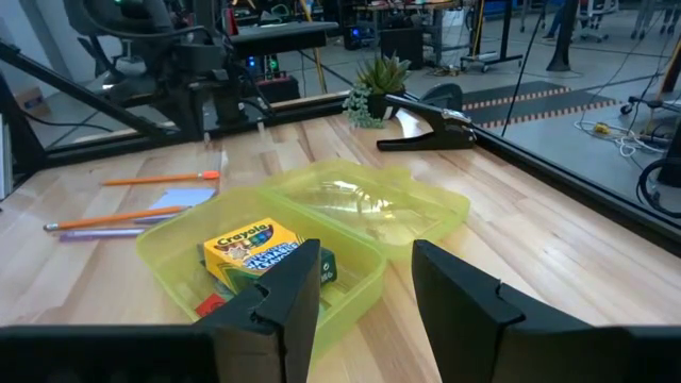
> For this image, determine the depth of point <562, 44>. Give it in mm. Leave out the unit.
3534
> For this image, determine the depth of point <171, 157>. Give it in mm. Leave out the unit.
606
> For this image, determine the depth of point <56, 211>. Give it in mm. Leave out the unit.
474
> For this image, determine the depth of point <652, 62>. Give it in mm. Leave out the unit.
3570
